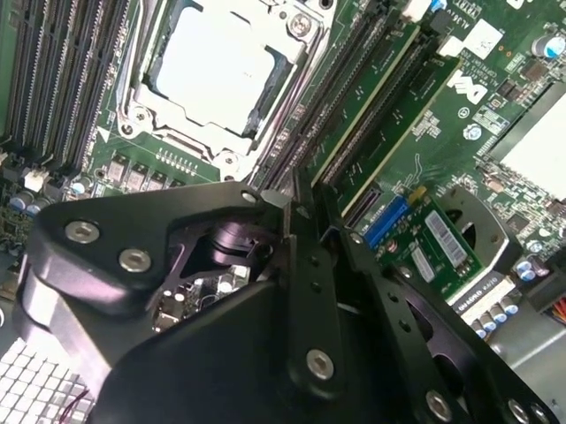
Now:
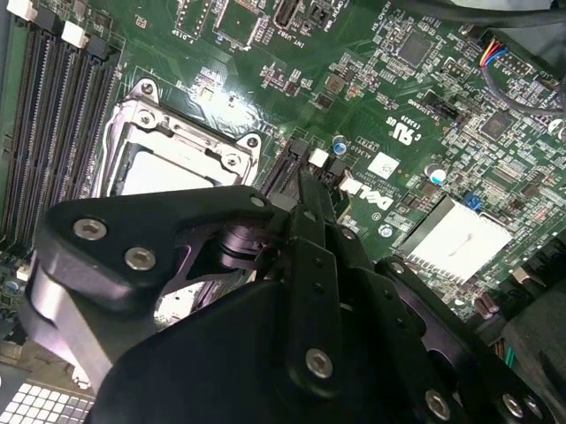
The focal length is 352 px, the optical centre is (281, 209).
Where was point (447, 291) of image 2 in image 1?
[534, 216]
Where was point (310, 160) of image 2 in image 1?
[406, 11]
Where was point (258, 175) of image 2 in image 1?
[328, 51]
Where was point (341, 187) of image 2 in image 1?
[440, 52]
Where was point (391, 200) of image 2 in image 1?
[484, 90]
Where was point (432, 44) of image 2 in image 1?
out of view
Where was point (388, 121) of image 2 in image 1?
out of view
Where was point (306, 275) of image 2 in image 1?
on the gripper
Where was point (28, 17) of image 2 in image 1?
out of view
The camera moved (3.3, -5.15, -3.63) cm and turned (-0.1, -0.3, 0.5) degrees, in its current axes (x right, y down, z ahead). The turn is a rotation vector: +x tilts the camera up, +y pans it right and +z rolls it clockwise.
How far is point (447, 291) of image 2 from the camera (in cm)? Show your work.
Match in image 1: (534, 216)
Lens distortion: small
With the camera's turn undone = (534, 216) rotated by (0.1, 0.3, -0.5) degrees = (537, 213)
Shift in x = 537 - 447 = 90 px
Pixels from centre = 537 - 281 = 256 px
Depth = (focal length · move right - pixels from centre · move ahead) / shift = (352 · 3.3 - 256 · (-3.63)) / 90 = (1161.6 - (-929.28)) / 90 = 2090.88 / 90 = 23.2 cm
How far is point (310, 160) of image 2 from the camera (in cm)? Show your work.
Match in image 1: (406, 11)
Lens distortion: small
With the camera's turn undone = (406, 11) rotated by (0.1, 0.3, -0.5) degrees = (406, 9)
Shift in y = 9 - 160 = -151 px
Pixels from centre = 9 - 209 = -200 px
Depth = (focal length · move down - pixels from centre · move ahead) / shift = (352 · (-5.15) - (-200) · (-3.63)) / (-151) = (-1812.8 - 726) / (-151) = -2538.8 / (-151) = 16.8 cm
